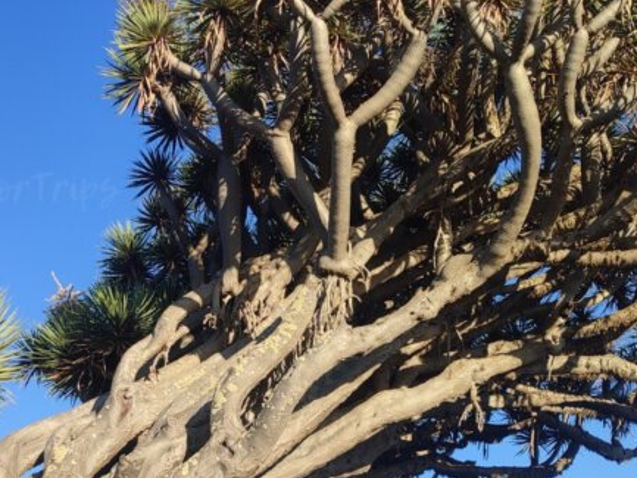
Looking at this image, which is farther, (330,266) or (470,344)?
(470,344)

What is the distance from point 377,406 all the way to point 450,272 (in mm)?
1280

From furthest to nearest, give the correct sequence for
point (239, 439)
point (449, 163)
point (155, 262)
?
point (155, 262) > point (449, 163) > point (239, 439)

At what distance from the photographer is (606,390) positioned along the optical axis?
493 inches

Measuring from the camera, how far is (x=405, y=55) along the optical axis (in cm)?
919

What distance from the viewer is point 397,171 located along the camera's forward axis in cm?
1158

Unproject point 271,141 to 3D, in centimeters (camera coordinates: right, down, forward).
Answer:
(-37, -75, 956)

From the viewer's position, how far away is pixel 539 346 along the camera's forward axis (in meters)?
11.1

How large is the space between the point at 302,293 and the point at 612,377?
4.08 meters

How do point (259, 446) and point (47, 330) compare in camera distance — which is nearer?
point (259, 446)

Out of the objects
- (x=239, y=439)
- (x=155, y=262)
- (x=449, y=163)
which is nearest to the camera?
(x=239, y=439)

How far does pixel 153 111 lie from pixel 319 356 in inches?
121

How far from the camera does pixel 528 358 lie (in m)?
11.1

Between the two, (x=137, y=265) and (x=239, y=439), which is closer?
(x=239, y=439)

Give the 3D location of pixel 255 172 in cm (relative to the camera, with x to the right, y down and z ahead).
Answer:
(-58, -60, 1124)

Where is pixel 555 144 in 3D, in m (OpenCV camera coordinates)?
(2.03, -0.80, 10.61)

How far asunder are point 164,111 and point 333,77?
7.68 ft

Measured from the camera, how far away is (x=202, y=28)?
32.1ft

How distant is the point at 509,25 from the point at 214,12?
2.30 metres

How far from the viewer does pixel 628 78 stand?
10394 millimetres

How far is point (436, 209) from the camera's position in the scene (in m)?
10.7

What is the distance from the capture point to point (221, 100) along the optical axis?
9.82 m

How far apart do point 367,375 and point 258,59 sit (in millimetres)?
2763
